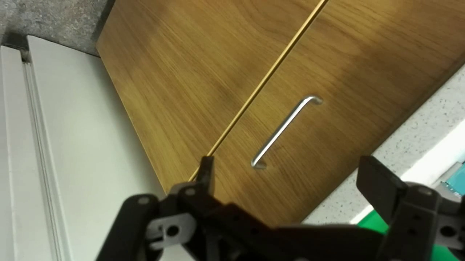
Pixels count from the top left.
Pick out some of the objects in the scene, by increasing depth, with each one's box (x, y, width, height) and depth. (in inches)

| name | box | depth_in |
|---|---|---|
| wooden cabinet | [214, 0, 251, 225] | 10.5 |
| wooden cabinet | [97, 0, 221, 191] | 18.2 |

